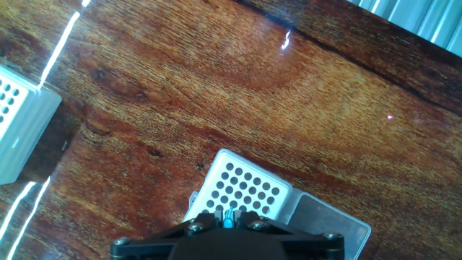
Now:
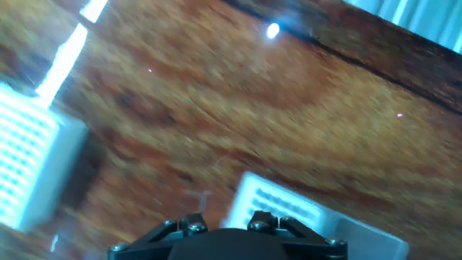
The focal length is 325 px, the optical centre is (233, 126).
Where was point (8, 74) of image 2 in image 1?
out of view
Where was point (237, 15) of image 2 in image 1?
out of view
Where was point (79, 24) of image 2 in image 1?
out of view
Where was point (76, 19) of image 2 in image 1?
out of view
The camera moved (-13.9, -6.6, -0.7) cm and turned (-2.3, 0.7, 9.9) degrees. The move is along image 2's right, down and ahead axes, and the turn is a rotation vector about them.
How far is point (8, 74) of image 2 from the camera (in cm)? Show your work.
Match in image 1: out of view, so can't triangulate
Estimated depth ≈ 40.3 cm
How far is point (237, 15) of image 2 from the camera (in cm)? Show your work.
Match in image 1: out of view, so can't triangulate
Estimated depth ≈ 40.3 cm
